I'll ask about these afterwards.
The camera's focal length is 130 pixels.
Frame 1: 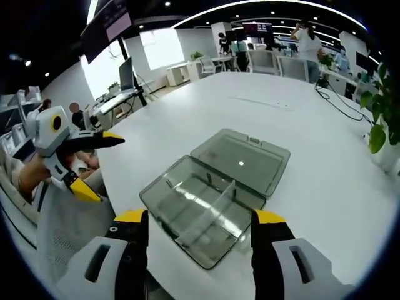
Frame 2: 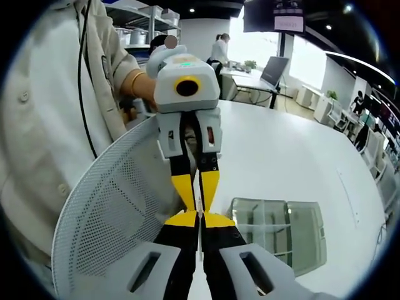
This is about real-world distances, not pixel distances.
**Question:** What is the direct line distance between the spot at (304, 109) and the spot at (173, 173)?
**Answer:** It comes to 467.3 centimeters.

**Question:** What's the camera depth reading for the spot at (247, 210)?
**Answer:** It's about 24.4 centimeters away.

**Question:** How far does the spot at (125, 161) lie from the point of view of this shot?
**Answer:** 18.7 centimeters.

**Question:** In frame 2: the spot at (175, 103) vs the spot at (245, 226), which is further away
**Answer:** Farther: the spot at (245, 226)

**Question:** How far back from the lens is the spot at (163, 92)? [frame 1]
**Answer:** 390.6 centimeters.

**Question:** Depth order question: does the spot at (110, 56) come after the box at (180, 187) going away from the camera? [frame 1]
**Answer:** yes

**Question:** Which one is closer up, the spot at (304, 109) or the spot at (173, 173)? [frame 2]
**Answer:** The spot at (173, 173) sits closer.

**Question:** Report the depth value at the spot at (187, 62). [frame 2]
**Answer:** Looks like 11.3 centimeters.

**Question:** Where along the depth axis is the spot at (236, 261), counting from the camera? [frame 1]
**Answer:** Roughly 12.9 centimeters from the viewpoint.

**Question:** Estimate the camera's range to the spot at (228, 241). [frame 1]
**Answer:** That's 15.3 centimeters.

